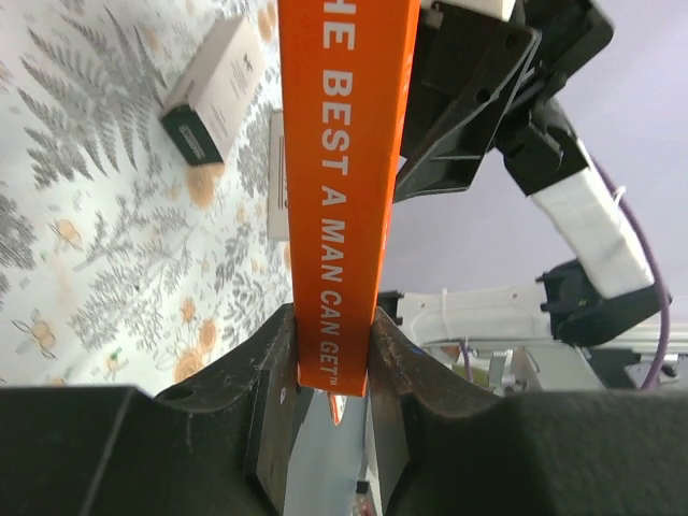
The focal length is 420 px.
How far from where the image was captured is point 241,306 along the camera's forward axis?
456mm

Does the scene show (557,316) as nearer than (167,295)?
No

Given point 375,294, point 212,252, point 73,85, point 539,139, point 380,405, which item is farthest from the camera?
point 212,252

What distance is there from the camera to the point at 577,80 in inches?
24.89

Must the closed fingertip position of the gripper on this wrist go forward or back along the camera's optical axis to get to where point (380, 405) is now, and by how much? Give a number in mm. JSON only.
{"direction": "back", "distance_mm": 60}

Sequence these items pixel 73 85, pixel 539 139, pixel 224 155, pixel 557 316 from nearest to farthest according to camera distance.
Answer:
1. pixel 73 85
2. pixel 539 139
3. pixel 224 155
4. pixel 557 316

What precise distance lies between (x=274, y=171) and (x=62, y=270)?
32.1cm

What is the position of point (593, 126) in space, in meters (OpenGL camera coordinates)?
(0.413, 0.217, -0.666)

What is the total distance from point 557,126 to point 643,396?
1.198 ft

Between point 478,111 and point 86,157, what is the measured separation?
0.804ft

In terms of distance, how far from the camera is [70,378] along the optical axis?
0.820 ft

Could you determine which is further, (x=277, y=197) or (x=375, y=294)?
(x=277, y=197)

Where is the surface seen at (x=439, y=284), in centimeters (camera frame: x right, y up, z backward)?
(22.7, -4.9, -92.7)

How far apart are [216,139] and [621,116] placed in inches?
24.95

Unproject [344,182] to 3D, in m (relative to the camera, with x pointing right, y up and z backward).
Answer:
(0.002, 0.018, -0.096)

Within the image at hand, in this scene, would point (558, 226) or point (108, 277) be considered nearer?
point (108, 277)

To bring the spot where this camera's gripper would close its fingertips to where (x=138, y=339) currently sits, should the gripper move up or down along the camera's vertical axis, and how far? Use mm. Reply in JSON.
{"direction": "down", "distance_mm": 38}

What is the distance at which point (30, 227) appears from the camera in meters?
0.23

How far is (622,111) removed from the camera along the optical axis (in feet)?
2.12

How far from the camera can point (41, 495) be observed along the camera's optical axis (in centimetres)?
2.9

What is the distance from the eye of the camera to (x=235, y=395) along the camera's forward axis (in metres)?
0.07

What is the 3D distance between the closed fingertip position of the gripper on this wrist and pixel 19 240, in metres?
0.19

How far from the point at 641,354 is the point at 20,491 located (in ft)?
3.62

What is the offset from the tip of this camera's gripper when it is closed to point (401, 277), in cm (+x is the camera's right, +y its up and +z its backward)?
(14.8, -1.7, -78.9)

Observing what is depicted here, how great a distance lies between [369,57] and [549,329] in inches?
20.67

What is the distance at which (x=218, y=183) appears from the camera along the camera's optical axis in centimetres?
42.3

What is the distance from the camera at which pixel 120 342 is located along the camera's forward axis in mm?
290
